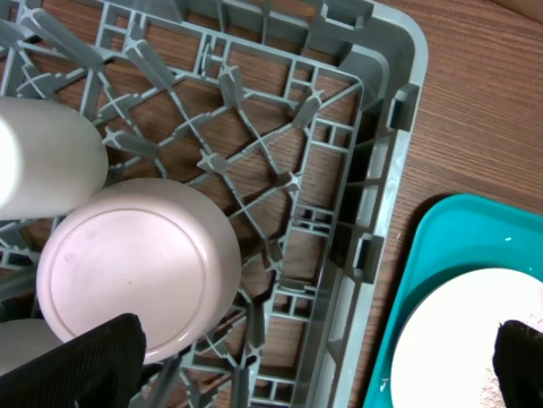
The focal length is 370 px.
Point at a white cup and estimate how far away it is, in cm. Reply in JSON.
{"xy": [32, 151], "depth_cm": 17.4}
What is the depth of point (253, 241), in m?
0.300
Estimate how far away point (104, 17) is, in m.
0.265
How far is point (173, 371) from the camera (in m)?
0.276
